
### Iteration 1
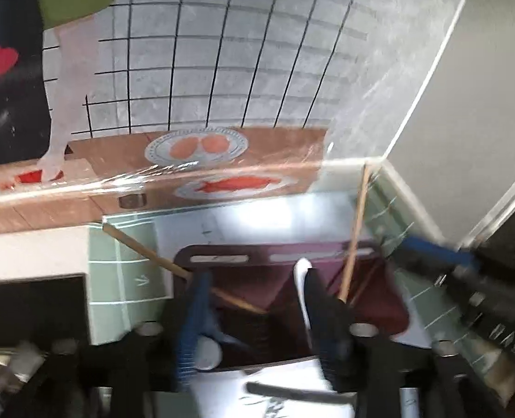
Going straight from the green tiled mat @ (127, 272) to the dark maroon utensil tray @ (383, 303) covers 0.265 m.
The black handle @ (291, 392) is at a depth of 0.245 m.
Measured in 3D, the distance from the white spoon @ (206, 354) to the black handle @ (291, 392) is 0.149 m.

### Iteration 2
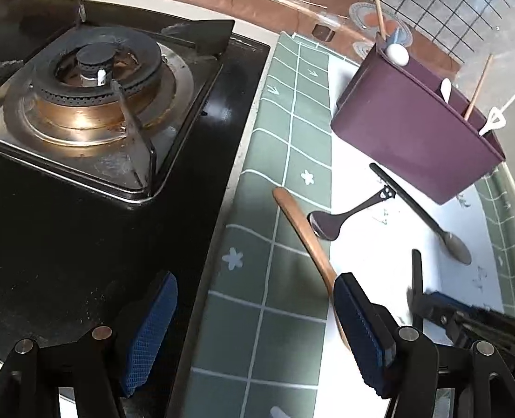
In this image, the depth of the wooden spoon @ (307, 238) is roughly 0.207 m.
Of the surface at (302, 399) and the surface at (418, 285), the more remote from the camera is the surface at (418, 285).
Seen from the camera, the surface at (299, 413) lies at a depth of 0.145 m.
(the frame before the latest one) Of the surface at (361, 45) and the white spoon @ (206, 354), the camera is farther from the surface at (361, 45).
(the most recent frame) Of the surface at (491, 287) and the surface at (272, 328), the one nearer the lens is the surface at (272, 328).
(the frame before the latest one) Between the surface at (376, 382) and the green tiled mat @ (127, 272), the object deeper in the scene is the green tiled mat @ (127, 272).
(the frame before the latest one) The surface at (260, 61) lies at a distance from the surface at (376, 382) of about 0.269 m.
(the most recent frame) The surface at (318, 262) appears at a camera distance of 0.202 m.
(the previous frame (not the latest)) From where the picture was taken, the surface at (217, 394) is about 0.231 m away.
